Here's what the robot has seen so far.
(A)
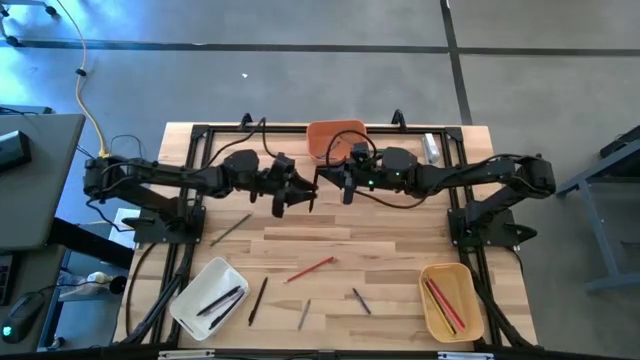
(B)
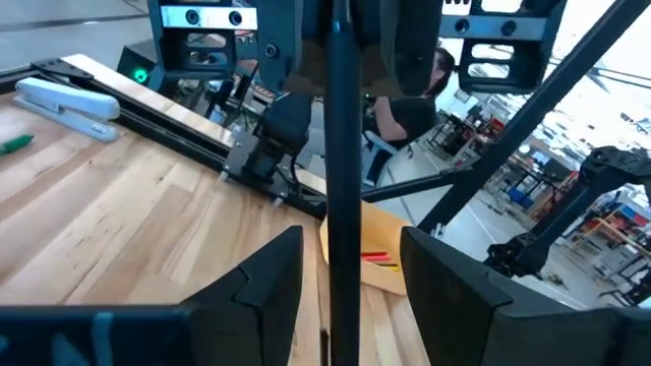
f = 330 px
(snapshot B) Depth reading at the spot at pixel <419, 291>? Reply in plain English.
It's about 8.7 cm away.
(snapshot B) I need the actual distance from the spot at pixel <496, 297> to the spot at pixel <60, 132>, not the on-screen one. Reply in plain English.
I'd say 56.4 cm.
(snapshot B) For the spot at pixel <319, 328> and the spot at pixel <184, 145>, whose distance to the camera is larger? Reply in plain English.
It's the spot at pixel <184, 145>.
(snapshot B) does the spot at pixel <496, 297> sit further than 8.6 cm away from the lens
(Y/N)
N
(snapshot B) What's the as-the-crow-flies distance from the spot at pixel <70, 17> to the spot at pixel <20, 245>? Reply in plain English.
That's roughly 352.9 cm.
